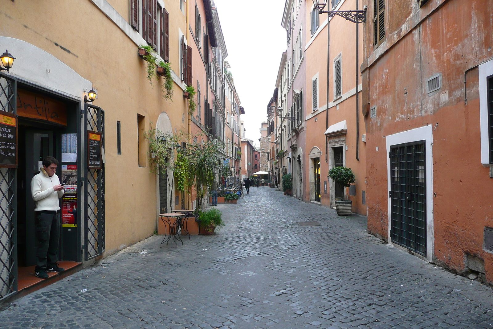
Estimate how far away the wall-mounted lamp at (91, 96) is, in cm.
599.2
